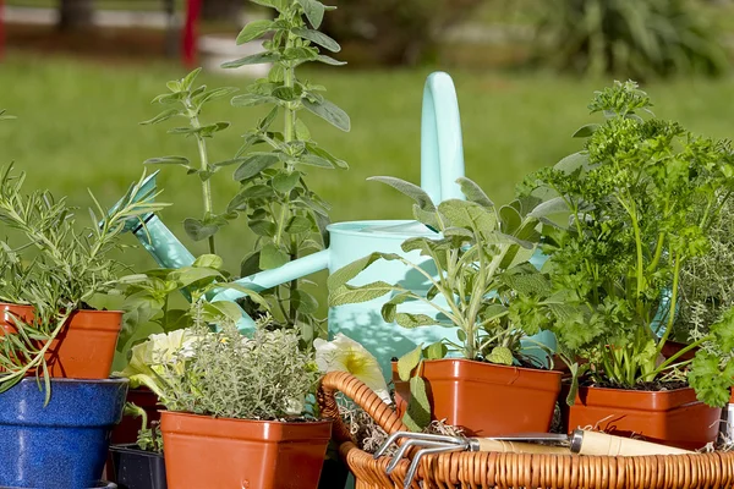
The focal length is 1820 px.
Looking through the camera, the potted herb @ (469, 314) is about 44.9 inches away.
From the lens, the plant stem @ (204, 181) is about 53.3 inches away.
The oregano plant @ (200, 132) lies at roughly 53.0 inches from the camera.
